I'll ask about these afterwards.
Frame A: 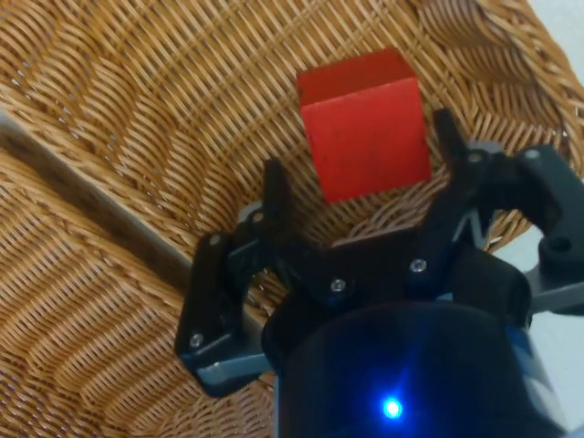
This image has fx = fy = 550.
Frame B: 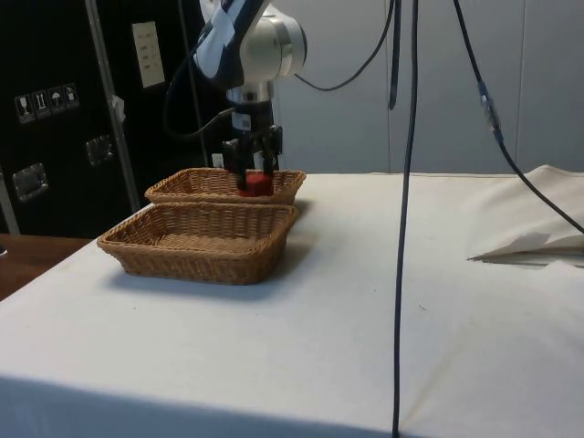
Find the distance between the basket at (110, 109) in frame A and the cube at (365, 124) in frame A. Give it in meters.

0.122 metres

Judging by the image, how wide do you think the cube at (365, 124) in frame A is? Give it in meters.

0.050 metres

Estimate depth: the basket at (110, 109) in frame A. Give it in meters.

0.266 metres

